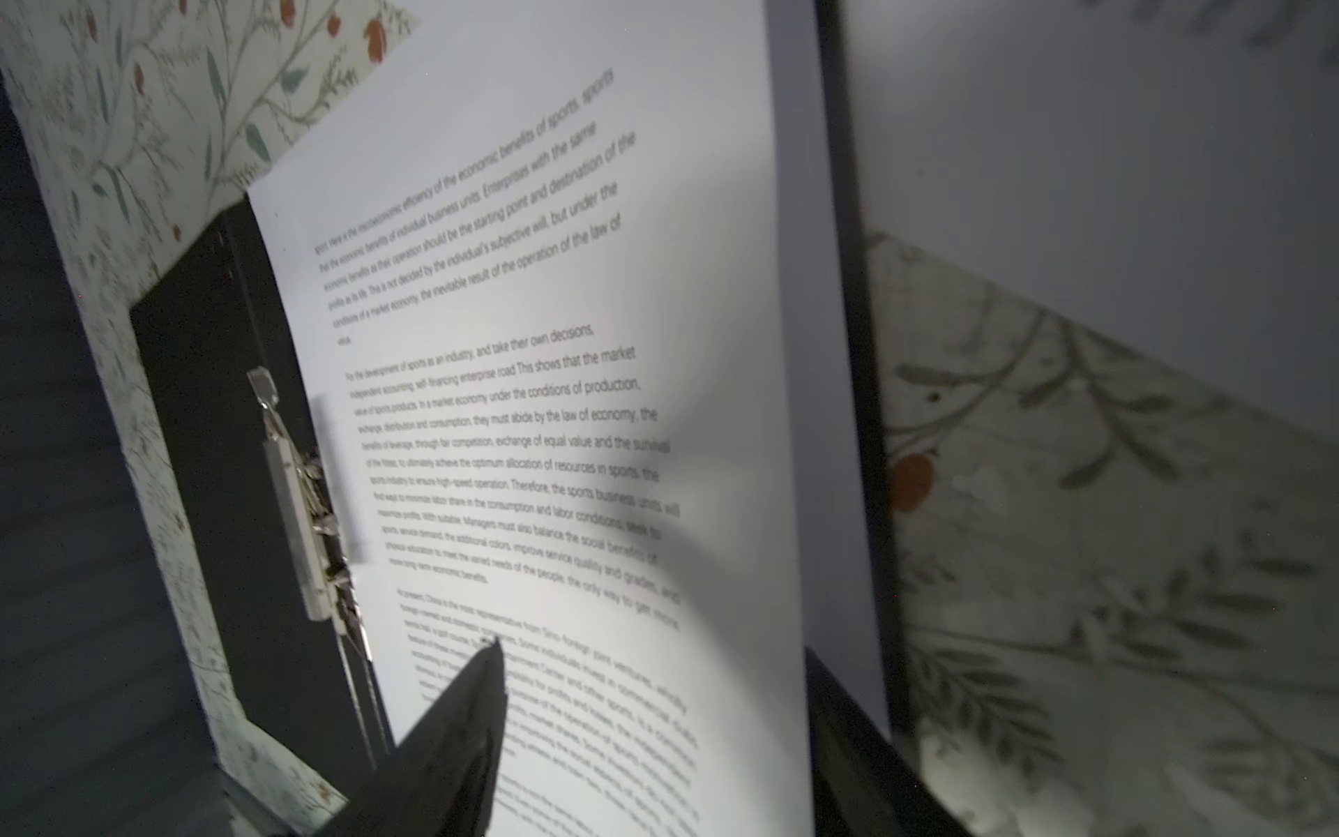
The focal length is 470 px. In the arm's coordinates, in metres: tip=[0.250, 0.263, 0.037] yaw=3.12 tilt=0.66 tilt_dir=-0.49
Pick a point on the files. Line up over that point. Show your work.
Files: pixel (542, 363)
Spot straight below the gripper: (697, 616)
Error right in the picture ≈ -0.044 m
Error up in the picture ≈ 0.055 m
Picture right, in the arm's axes = (cos(yaw), sin(yaw)) = (cos(3.12), sin(3.12)) = (-1.000, 0.022)
Picture up, in the arm's axes = (-sin(yaw), cos(yaw)) = (-0.022, -1.000)
Move = error right · picture right + error up · picture up = -0.044 · (-1.000, 0.022) + 0.055 · (-0.022, -1.000) = (0.043, -0.056) m
New position = tip + move = (0.250, 0.263) + (0.043, -0.056) = (0.293, 0.207) m
Length of the move = √(0.043² + (-0.056)²) = 0.071 m
Lined up before moving (within 0.02 m)? 0.071 ≥ 0.02, so no
